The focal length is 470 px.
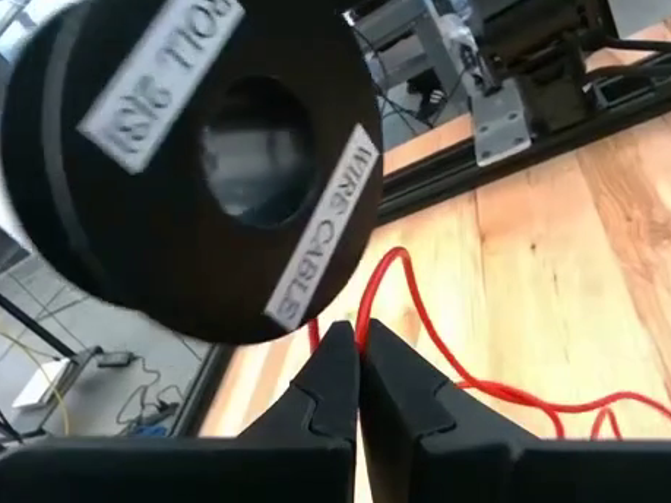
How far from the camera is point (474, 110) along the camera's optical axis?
0.544 metres

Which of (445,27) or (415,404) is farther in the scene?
(445,27)

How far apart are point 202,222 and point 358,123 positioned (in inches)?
1.62

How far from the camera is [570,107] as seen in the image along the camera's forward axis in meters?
0.414

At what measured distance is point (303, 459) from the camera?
3.4cm

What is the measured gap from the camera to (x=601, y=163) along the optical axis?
0.395 metres

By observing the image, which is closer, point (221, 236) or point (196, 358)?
point (221, 236)

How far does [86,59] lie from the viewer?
53 mm

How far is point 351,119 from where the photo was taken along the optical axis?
3.58 inches

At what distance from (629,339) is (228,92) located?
0.280 m

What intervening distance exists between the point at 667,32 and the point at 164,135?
1.920 ft

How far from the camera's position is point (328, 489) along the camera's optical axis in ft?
0.115

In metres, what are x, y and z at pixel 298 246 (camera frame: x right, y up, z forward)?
(-0.006, 0.001, 0.081)

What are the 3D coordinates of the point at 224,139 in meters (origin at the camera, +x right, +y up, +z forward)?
(-0.017, 0.017, 0.073)

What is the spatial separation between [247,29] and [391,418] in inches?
2.48

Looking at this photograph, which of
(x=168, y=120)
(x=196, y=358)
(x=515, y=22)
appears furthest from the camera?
(x=196, y=358)

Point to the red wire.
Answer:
[496,389]

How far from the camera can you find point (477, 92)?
0.579m
